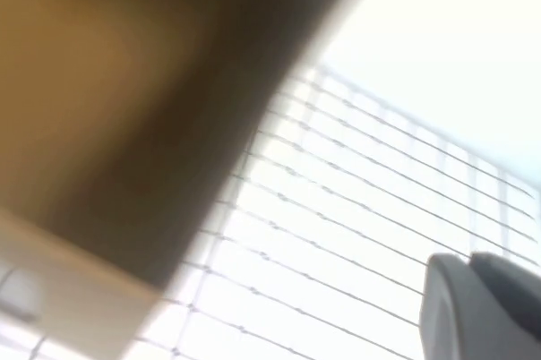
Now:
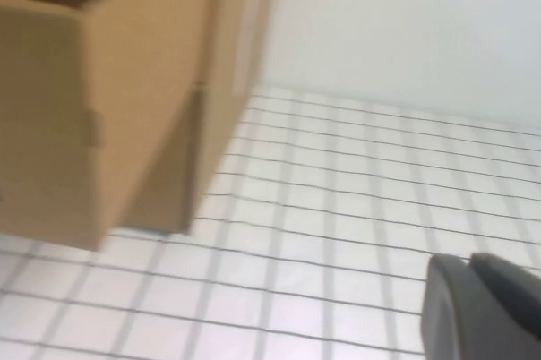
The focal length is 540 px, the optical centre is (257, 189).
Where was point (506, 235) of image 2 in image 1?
hidden
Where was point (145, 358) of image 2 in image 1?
out of view
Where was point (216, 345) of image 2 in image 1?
out of view
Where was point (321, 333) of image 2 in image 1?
out of view
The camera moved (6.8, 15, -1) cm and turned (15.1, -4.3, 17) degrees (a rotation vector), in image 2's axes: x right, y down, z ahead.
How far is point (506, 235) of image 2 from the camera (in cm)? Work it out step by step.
Same point in image 1: hidden, so can't triangulate
Depth: about 53.0 cm
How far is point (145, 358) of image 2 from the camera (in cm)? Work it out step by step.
Same point in image 1: out of view, so can't triangulate
Depth: about 36.2 cm
